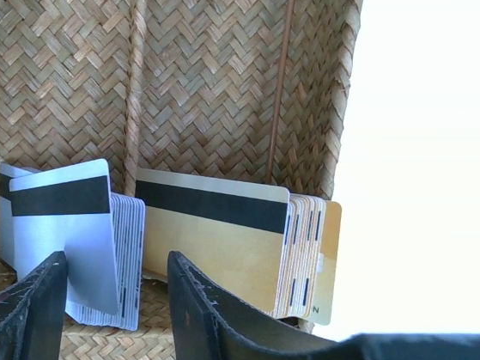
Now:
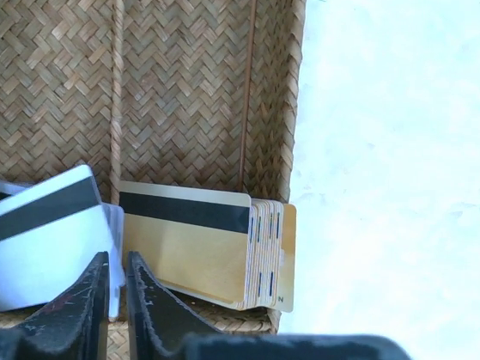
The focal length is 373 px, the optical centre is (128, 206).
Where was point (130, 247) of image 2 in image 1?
[148, 244]
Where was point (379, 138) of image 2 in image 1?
[428, 129]
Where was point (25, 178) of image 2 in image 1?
[27, 161]
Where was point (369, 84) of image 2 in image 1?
[421, 66]
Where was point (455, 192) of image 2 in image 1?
out of view
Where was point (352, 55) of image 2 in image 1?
[404, 31]
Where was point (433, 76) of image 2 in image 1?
out of view
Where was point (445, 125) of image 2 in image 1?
out of view
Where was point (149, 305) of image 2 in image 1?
on the gripper
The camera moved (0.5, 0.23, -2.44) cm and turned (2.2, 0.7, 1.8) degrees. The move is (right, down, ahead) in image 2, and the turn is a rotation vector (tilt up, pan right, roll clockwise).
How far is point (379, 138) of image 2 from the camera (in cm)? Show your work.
In image 1: (428, 129)
Lens distortion: too large to triangulate
Depth by eye: about 24.1 cm
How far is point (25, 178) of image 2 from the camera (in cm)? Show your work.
In image 1: (27, 161)
Lens distortion: small
Corrected for the turn = (27, 161) rotated by (-2.2, -0.7, -1.8) degrees = (21, 179)
Parallax in x = 21 - 25 = -4 px, too small to triangulate
Depth by eye: about 21.4 cm
